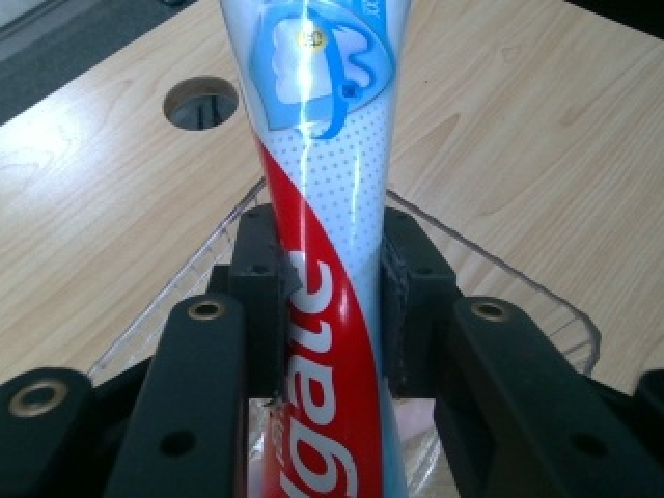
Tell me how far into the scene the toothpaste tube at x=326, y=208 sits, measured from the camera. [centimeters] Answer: The depth is 8.3 centimeters.
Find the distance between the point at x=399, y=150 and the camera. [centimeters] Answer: It's 27.3 centimeters away.
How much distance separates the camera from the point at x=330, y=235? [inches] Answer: About 3.3 inches from the camera.
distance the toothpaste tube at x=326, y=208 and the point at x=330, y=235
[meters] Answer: About 0.005 meters apart.
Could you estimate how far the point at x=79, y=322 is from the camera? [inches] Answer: The point at x=79, y=322 sits about 8.3 inches away.
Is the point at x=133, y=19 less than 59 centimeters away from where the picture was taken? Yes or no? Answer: No.
